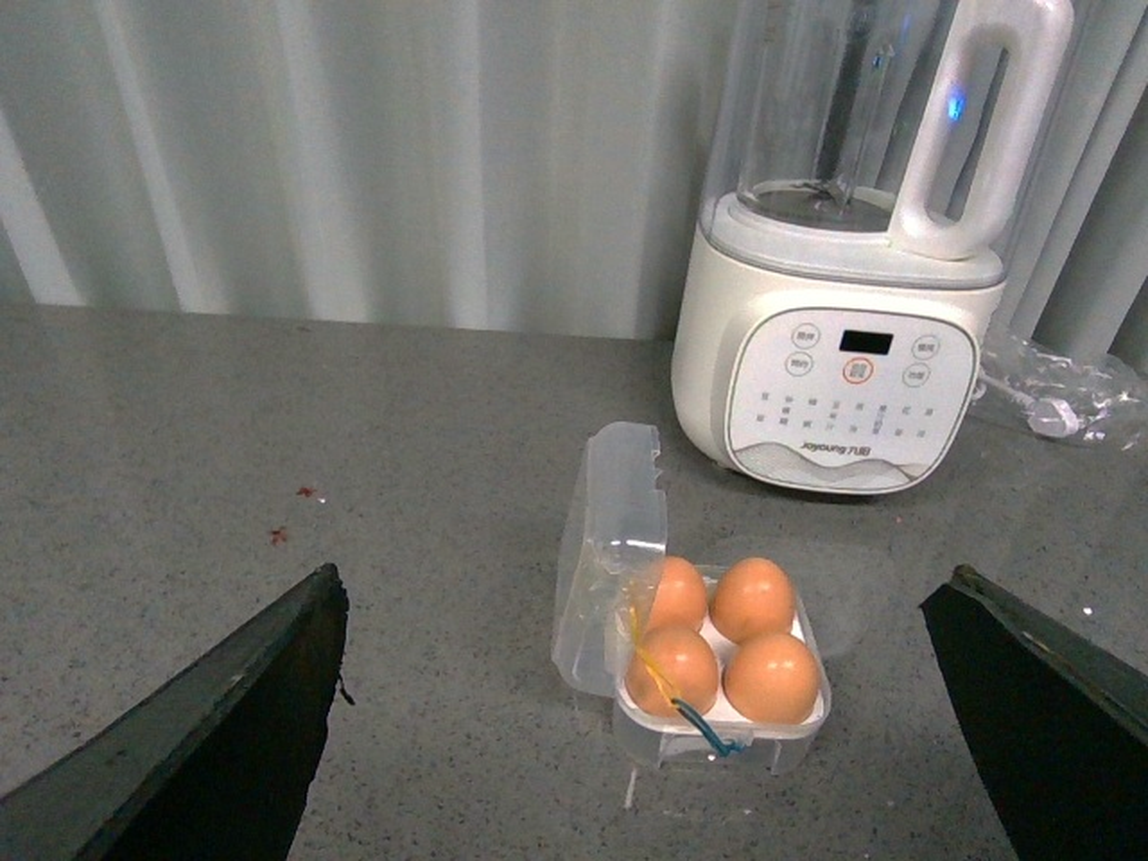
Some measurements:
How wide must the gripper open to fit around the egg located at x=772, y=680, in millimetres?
To grasp the egg located at x=772, y=680, the gripper must open about 41 mm.
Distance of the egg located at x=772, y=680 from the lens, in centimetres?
From where the picture was taken, the egg located at x=772, y=680 is about 31.3 cm away.
